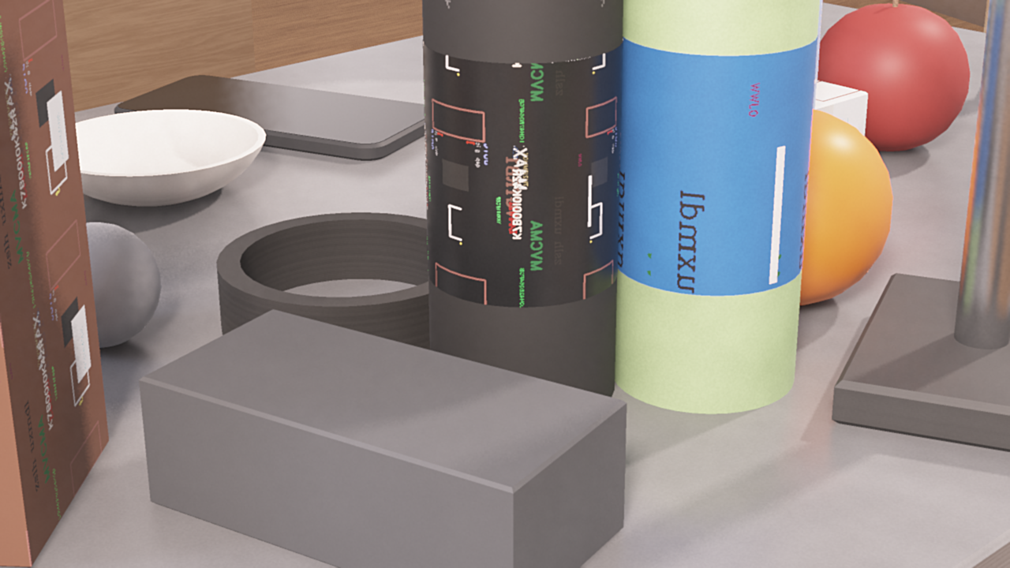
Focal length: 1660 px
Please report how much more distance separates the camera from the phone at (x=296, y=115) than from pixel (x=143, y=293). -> Roughly 249 mm
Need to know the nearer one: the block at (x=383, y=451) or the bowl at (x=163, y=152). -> The block
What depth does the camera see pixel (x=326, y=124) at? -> Roughly 790 mm
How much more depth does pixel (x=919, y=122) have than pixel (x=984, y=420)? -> Roughly 249 mm
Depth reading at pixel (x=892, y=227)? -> Roughly 677 mm
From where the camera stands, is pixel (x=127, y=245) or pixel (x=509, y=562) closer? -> Pixel (x=509, y=562)
